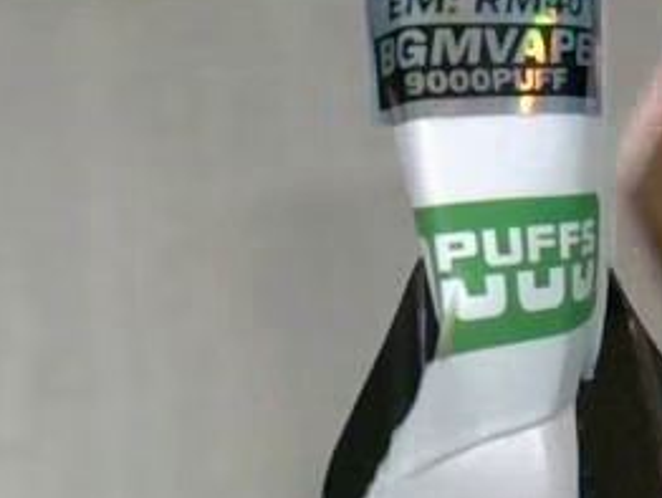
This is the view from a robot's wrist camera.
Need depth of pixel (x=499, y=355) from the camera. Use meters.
The camera is 0.068 m from pixel (x=499, y=355).

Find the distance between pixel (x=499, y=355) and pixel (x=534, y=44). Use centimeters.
Around 2.1 cm, point to point.

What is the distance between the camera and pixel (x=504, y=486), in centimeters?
I'd say 6.6 cm.

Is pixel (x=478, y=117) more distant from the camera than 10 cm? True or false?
false

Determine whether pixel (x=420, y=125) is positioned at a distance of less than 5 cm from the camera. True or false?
false

